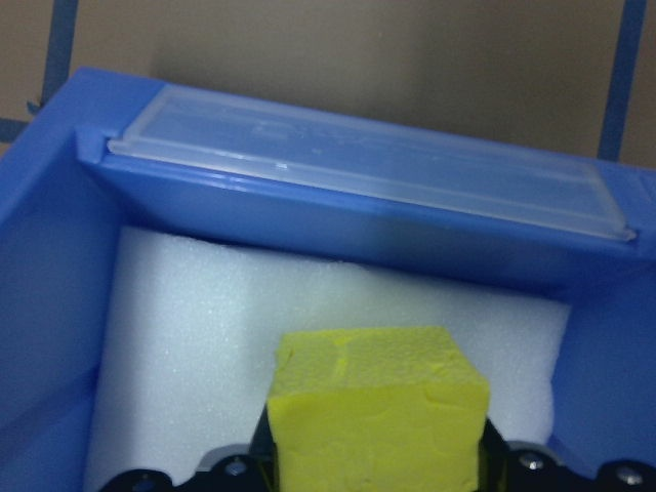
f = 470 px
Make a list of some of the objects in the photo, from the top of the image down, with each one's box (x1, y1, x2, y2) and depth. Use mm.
1. blue plastic bin: [0, 70, 656, 491]; 137 mm
2. white foam sheet: [86, 229, 569, 490]; 179 mm

